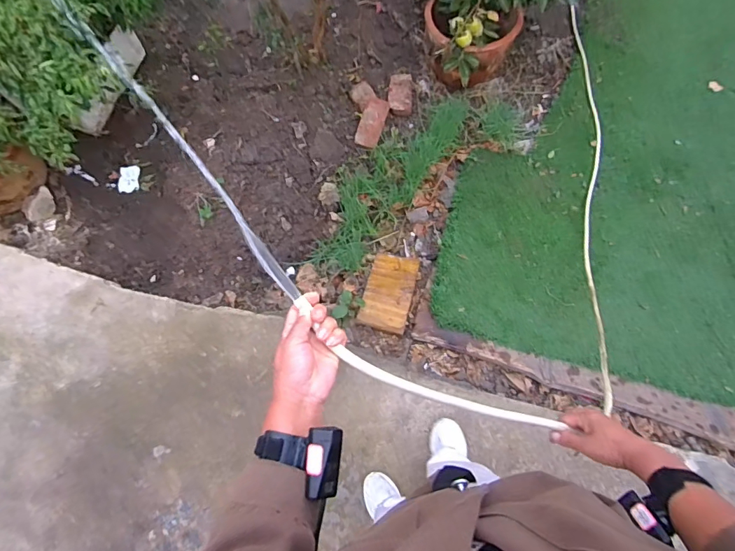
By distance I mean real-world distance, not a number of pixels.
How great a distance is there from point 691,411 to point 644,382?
0.17m

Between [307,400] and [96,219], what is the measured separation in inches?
75.08

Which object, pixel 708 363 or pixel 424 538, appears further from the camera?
pixel 708 363

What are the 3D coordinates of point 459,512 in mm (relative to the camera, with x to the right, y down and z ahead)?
(65, 168, 313)

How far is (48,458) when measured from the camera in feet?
4.66

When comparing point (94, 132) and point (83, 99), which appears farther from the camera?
point (94, 132)

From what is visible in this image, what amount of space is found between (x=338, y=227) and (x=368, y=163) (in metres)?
0.34

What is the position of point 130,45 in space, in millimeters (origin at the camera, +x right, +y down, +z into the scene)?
(-1139, -1109, 2135)

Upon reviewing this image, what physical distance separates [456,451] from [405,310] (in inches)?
20.51

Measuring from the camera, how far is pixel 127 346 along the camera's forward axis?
155.2 cm

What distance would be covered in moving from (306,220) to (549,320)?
104.6cm

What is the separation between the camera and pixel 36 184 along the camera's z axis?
1.91 metres

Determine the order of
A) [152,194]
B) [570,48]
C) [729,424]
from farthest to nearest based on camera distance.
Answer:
[570,48]
[152,194]
[729,424]

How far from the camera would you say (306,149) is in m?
1.90

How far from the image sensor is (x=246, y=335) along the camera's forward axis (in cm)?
160.7

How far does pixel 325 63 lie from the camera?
217.2 centimetres

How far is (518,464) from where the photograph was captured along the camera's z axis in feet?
4.60

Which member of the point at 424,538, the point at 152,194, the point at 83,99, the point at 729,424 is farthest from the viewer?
the point at 152,194

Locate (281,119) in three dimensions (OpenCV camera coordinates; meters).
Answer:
(-0.369, -0.665, 1.896)

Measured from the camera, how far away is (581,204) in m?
1.89

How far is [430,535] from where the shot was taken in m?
0.29

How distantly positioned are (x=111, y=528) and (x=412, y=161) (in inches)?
67.29
